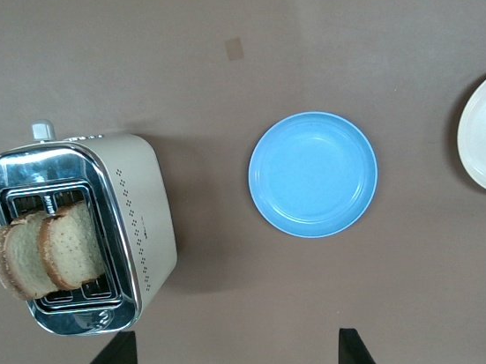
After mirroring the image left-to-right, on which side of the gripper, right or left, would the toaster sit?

right

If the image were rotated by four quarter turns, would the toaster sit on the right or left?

left

